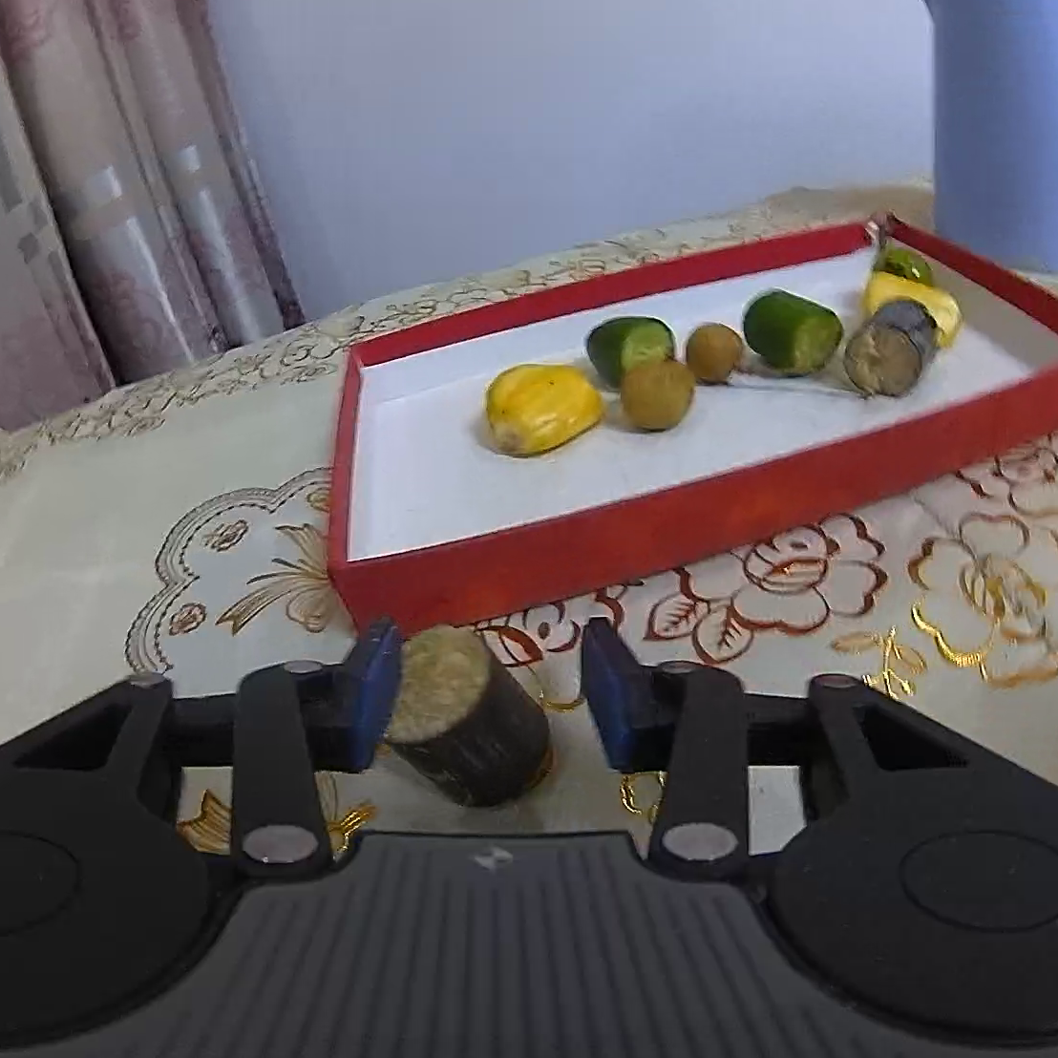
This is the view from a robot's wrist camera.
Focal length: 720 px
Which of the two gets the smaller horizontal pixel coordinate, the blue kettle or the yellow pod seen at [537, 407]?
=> the yellow pod
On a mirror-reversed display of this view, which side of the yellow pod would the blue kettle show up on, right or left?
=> left
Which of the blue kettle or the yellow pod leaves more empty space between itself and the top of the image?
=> the yellow pod
